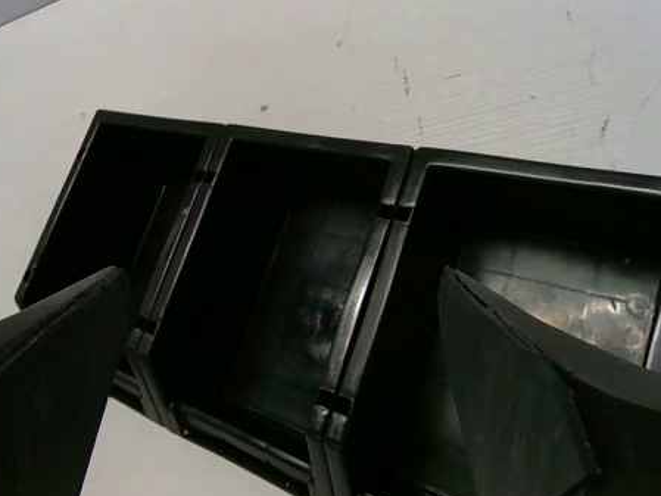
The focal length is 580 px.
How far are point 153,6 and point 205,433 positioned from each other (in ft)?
1.328

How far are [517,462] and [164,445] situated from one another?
1.079 ft

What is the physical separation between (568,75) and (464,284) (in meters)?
0.256

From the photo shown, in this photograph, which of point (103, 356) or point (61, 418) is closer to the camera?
point (61, 418)

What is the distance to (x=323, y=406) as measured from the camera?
10.16 inches

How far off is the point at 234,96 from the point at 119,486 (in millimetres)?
293

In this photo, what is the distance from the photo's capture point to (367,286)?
0.265 metres

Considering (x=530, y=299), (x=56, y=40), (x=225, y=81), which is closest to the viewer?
(x=530, y=299)

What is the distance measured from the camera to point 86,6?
0.583 m

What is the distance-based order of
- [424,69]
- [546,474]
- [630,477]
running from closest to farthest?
[630,477], [546,474], [424,69]

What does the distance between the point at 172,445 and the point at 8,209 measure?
30.7 centimetres

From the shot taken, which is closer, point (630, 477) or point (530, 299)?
point (630, 477)

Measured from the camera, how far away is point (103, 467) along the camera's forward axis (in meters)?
0.397

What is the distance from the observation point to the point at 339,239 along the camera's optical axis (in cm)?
36.8

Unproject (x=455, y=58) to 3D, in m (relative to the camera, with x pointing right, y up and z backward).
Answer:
(0.081, 0.124, -0.372)

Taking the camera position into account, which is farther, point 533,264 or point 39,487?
point 533,264

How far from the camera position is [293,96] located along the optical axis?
0.422m

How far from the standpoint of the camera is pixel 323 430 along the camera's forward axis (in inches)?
10.05

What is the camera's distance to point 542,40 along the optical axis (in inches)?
13.74

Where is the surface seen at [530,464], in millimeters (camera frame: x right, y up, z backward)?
(31, -34, -93)

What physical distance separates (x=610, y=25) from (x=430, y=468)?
0.269 m

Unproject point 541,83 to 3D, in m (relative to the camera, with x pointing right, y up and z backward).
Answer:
(0.125, 0.098, -0.341)

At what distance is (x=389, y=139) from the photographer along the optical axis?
37.6cm
